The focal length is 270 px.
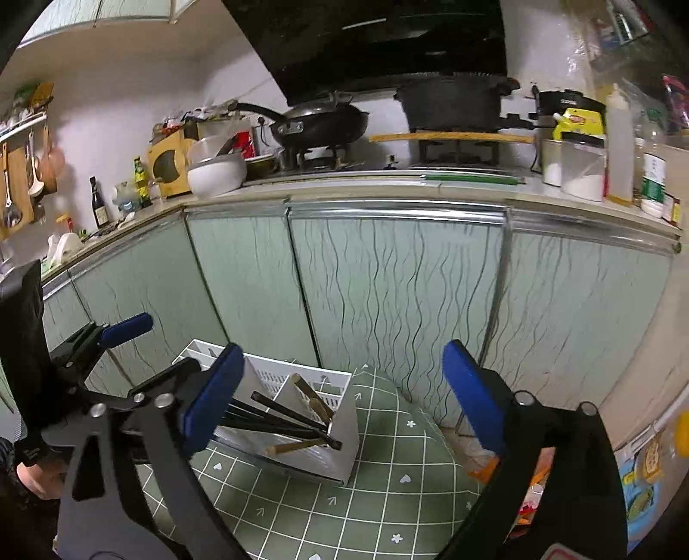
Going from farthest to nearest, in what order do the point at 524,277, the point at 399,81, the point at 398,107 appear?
the point at 398,107, the point at 399,81, the point at 524,277

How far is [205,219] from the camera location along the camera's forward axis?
71.9cm

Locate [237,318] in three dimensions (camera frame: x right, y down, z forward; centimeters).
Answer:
(-37.2, 15.5, 89.1)

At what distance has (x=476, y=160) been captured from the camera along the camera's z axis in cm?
60.9

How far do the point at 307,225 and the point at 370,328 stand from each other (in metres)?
0.281

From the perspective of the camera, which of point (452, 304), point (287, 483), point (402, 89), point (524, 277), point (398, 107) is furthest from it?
point (398, 107)

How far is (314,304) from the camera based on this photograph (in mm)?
672

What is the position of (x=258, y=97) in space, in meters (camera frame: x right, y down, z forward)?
(-0.414, -0.887, 1.056)

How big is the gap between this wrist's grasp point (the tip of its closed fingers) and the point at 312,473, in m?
0.281

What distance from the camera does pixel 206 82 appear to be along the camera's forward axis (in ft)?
3.627

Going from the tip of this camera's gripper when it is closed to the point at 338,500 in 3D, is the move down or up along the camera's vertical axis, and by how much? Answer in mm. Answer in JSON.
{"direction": "down", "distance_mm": 279}

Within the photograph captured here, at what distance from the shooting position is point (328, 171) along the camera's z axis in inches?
24.65

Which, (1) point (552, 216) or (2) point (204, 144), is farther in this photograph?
(2) point (204, 144)

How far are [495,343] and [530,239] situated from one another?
0.230 meters

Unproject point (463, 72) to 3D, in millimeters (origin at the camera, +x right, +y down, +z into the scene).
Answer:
(415, -688, 628)

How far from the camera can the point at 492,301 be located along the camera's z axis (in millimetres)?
446

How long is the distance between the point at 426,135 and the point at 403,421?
58.6 centimetres

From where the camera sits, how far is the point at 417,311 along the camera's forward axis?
1.774 ft

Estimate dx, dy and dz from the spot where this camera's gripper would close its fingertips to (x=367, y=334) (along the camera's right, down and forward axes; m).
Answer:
(0.062, 0.108, 0.509)

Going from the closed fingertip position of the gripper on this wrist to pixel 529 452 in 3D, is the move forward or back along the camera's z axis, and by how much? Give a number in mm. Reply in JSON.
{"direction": "back", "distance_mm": 81}

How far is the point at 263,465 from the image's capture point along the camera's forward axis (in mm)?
310

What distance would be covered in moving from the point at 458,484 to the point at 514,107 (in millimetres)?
1066

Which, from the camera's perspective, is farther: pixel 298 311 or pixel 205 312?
pixel 205 312

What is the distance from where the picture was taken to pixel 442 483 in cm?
27.0

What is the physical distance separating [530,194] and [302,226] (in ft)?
1.508

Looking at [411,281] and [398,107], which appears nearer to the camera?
[411,281]

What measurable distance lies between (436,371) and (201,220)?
0.794 meters
